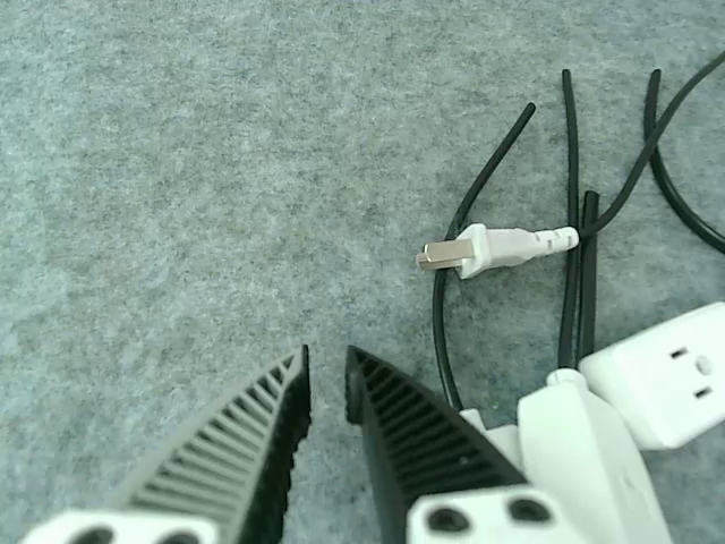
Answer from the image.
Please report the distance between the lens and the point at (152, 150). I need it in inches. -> 8.2
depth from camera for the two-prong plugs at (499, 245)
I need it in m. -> 0.168
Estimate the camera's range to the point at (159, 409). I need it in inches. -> 6.7
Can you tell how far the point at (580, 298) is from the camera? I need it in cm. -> 18.0
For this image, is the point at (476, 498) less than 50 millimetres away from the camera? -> Nope
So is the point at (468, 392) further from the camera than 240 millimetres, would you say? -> Nope
